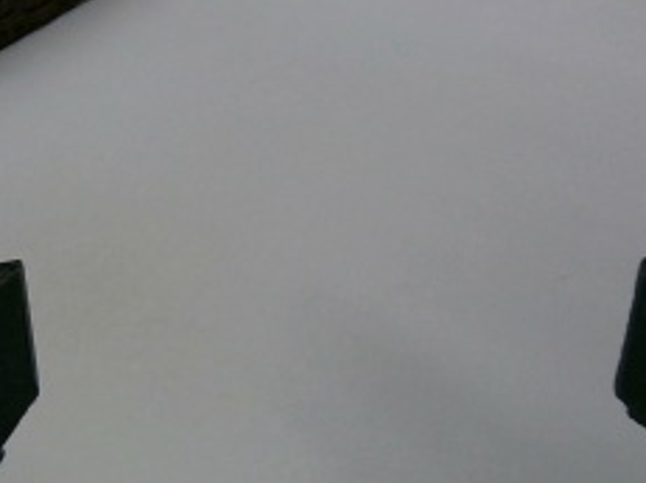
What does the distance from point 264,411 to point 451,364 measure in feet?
0.216

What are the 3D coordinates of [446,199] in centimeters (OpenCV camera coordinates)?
(5.1, -1.8, 26.2)

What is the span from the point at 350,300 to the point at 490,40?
18.1 centimetres

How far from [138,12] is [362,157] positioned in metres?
0.240

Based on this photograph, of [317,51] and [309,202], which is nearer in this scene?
[309,202]

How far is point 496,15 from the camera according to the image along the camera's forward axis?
34.8 cm

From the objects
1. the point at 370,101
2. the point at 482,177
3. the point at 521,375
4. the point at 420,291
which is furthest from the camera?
the point at 370,101

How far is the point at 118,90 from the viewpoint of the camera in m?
0.359

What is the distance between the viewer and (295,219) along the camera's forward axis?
0.876 ft

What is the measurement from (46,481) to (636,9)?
13.91 inches

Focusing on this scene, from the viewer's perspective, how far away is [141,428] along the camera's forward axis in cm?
21.0

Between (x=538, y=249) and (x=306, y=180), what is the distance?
0.104 meters

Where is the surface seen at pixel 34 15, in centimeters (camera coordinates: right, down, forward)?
(-21.0, -16.5, 42.3)

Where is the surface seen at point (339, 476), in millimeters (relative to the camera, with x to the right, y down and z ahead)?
(5, 73, 190)

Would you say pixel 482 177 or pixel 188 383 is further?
pixel 482 177

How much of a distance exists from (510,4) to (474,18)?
23mm

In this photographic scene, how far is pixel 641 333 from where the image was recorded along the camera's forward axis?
8.5 cm

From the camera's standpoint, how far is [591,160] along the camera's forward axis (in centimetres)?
26.5

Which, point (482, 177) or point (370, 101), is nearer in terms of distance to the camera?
point (482, 177)

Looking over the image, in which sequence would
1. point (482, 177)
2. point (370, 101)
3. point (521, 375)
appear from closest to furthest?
point (521, 375), point (482, 177), point (370, 101)

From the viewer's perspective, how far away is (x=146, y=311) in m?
0.245

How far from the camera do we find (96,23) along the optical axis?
1.395 ft

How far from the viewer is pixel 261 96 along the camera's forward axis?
333 millimetres
